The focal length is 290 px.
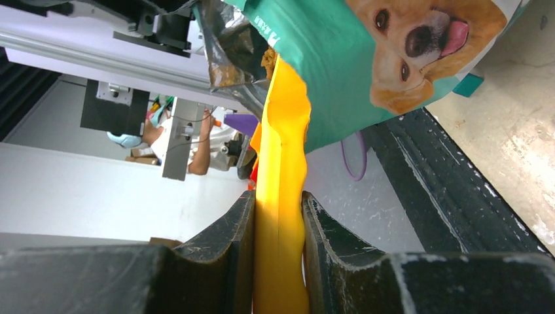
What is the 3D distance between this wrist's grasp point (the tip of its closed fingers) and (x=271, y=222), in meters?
0.029

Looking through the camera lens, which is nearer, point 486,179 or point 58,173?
point 486,179

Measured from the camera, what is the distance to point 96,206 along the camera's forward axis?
252.2 cm

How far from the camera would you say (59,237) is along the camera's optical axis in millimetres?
2256

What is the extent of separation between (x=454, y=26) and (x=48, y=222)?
297.7 centimetres

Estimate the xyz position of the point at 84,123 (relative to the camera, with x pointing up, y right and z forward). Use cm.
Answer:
(14.5, -76.5, 108.7)

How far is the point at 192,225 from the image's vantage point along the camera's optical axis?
282.0 cm

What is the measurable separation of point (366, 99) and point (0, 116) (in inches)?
141.90

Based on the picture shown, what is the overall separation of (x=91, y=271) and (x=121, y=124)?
1.297 metres

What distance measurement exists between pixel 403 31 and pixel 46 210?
3001 mm

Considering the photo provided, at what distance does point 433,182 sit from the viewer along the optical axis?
366mm

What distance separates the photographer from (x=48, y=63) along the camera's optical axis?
721mm

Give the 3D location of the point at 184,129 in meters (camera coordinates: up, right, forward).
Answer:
(0.142, -0.447, 1.297)

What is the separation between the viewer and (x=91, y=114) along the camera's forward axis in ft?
3.585

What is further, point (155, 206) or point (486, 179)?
point (155, 206)

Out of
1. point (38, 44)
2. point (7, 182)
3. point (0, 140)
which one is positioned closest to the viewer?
point (38, 44)

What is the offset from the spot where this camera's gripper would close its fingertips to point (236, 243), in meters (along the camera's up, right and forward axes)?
(0.003, -0.011, -0.069)

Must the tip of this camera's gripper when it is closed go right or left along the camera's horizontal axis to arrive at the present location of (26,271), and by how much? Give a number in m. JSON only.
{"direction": "left", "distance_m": 0.027}

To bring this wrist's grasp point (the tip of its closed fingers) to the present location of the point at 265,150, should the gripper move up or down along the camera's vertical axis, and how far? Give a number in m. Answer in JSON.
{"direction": "up", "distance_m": 0.031}

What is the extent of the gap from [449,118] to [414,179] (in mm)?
92

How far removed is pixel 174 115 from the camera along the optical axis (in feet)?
4.098

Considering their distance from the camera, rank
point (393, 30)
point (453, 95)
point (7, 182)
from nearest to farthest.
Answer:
1. point (393, 30)
2. point (453, 95)
3. point (7, 182)

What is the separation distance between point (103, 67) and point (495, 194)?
2.800ft

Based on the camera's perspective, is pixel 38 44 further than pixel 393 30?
Yes

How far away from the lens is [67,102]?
3.135 m

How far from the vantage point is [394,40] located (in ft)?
0.594

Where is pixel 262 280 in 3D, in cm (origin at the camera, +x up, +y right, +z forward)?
(-4.6, -0.8, 10.8)
